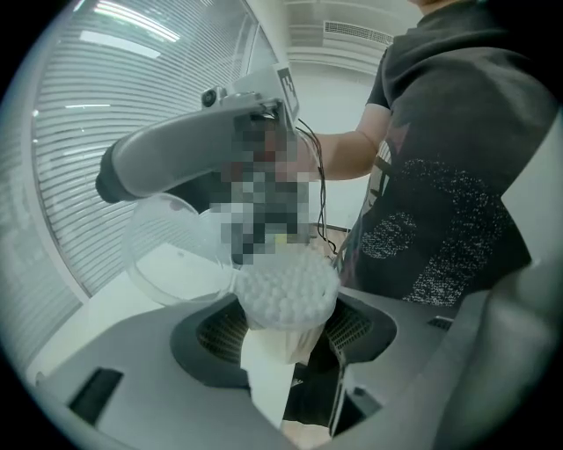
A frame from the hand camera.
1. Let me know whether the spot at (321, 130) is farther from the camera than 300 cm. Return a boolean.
False
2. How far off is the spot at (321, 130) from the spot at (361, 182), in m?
~1.03 m
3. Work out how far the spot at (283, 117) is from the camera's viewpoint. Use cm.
~9 cm
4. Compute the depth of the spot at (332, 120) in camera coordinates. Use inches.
~65 in
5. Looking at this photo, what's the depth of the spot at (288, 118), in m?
~0.10 m
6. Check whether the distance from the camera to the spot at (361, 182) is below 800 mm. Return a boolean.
False
